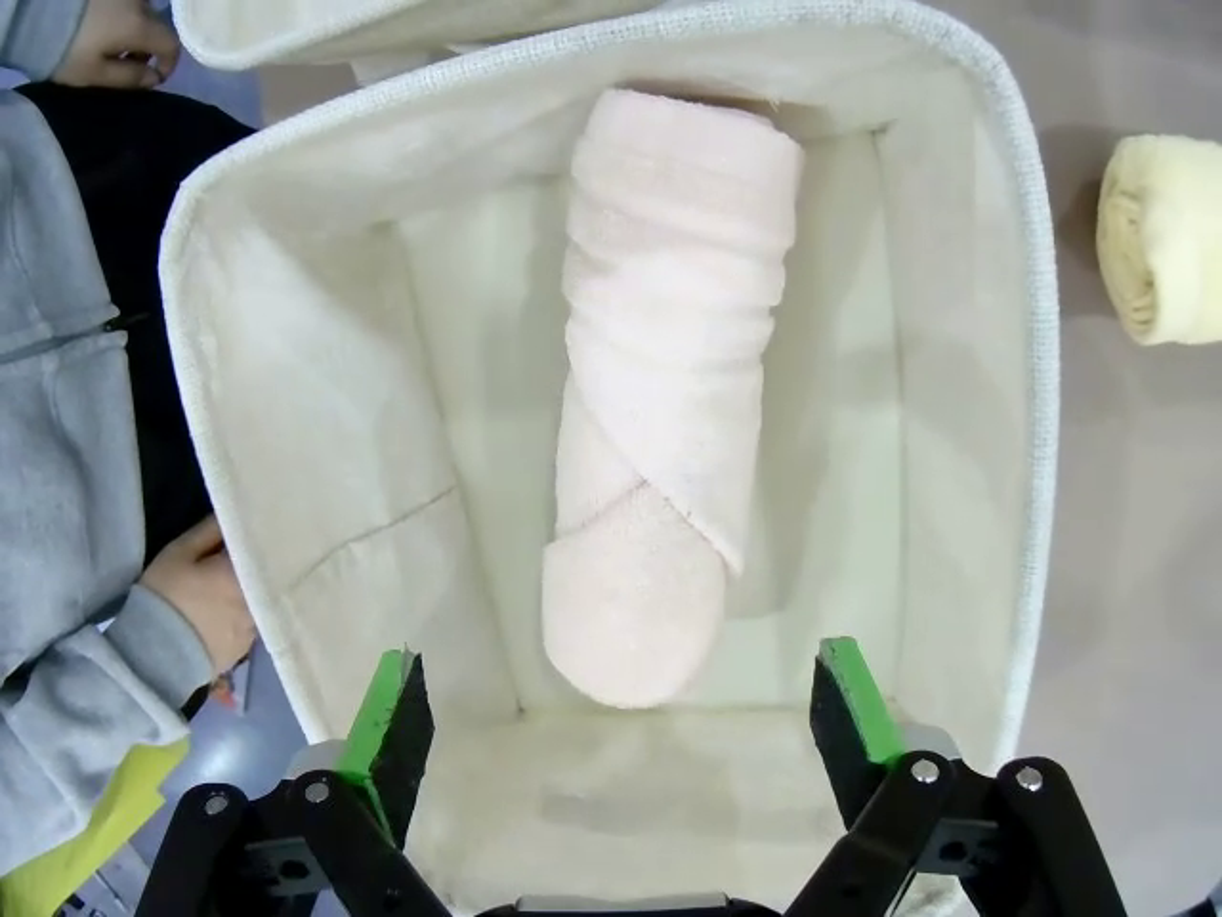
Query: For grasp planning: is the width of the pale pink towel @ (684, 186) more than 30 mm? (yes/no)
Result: Yes
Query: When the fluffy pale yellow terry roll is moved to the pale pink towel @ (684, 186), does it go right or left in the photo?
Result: Left
